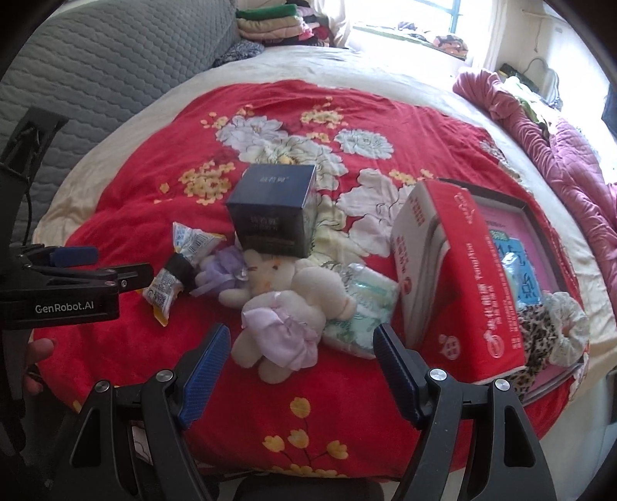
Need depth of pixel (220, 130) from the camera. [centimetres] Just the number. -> 39.7
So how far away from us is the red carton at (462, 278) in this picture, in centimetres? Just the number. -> 13.8
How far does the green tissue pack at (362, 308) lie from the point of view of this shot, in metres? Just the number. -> 0.194
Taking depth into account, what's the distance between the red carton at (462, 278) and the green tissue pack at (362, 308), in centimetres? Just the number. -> 8.7
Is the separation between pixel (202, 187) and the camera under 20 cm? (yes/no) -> no
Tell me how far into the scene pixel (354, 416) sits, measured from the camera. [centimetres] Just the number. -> 15.8
